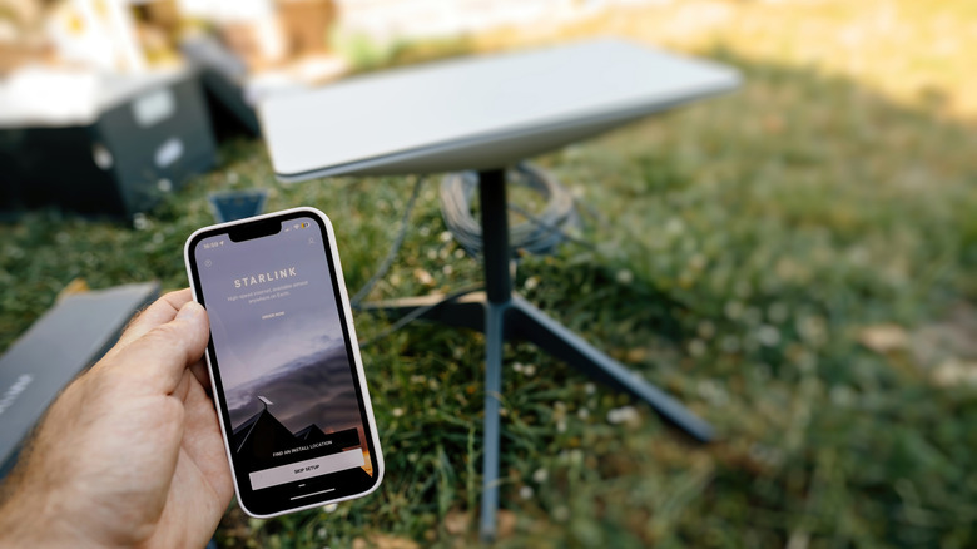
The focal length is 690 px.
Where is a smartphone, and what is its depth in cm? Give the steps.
Position in the image: (284, 362)
Edge pixels: (254, 217), (315, 505)
Apparent size = √((315 − 254)² + (505 − 217)²) = 294 px
Physical size ≈ 16.6 cm
Depth = focal length × physical size / apparent size = 690 × 16.6 / 294 = 39.0 cm
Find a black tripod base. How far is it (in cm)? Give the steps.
Position in the image: (546, 340)
Edge pixels: (366, 305), (709, 440)
Apparent size = √((709 − 366)² + (440 − 305)²) = 369 px
Physical size ≈ 46.1 cm
Depth = focal length × physical size / apparent size = 690 × 46.1 / 369 = 86.2 cm
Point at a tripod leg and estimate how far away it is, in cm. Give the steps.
Position in the image: (492, 416)
Edge pixels: (487, 539), (495, 303)
Apparent size = √((495 − 487)² + (539 − 303)²) = 236 px
Physical size ≈ 27.3 cm
Depth = focal length × physical size / apparent size = 690 × 27.3 / 236 = 79.8 cm
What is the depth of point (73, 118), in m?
1.197
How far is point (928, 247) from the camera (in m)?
1.192
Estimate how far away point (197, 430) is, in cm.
43.1
